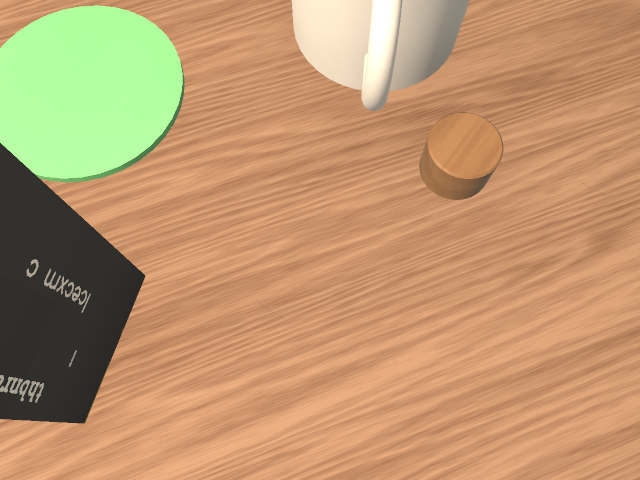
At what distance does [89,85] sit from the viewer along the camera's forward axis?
10.28 inches

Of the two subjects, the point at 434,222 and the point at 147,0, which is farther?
the point at 147,0

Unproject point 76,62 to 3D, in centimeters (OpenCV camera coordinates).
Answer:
(-11.7, -8.5, 26.5)

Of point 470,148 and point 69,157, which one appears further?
point 69,157

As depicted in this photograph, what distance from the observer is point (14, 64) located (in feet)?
0.870

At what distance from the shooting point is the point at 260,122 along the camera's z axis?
0.849 ft

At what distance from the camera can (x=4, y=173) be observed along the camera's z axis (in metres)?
0.132

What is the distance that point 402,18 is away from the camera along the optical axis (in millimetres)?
218

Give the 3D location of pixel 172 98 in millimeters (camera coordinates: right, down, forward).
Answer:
(-69, -66, 259)

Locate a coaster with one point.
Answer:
(87, 92)

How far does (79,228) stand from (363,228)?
0.382 ft

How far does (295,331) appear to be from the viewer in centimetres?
22.6

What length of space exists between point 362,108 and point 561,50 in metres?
0.104

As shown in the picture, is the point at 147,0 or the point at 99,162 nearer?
the point at 99,162

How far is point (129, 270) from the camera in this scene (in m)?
0.216

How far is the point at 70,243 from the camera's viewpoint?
169 mm

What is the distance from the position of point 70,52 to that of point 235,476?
209 millimetres

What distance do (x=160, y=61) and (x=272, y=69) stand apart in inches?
2.11
